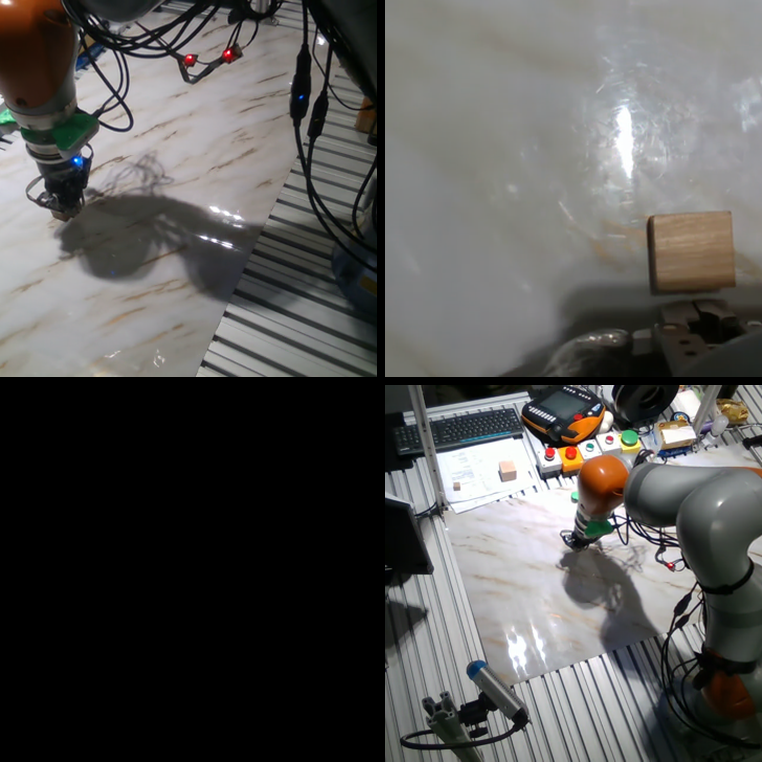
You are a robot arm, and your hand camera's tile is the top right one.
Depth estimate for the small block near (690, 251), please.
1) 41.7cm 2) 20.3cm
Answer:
2
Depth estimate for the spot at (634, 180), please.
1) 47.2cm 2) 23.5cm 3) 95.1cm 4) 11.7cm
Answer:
2
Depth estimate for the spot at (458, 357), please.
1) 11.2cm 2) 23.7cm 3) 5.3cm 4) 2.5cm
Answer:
2
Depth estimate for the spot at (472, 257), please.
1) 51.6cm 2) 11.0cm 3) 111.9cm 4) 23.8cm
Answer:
4
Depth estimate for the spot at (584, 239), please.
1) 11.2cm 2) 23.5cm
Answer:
2
